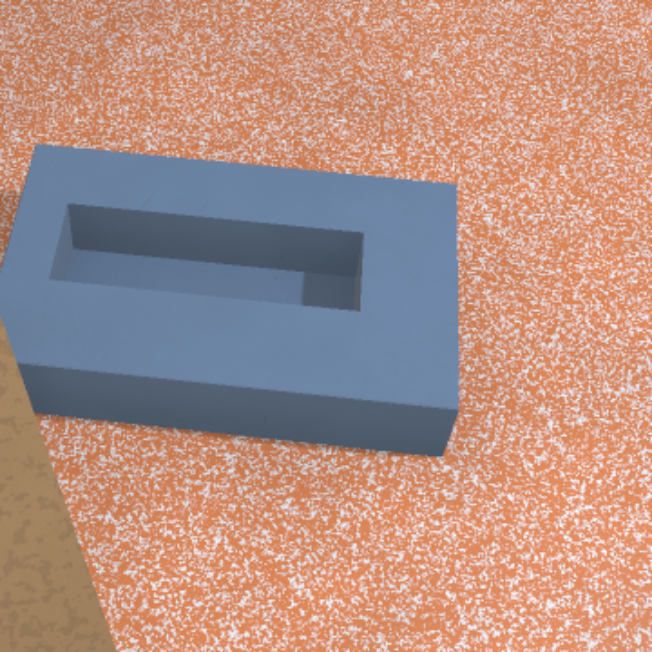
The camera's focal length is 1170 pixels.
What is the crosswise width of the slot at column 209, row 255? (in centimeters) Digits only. 3
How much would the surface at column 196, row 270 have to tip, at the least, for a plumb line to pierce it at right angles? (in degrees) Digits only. 2
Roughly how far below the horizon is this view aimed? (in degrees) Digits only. 54
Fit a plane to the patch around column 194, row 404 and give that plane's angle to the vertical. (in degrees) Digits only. 0
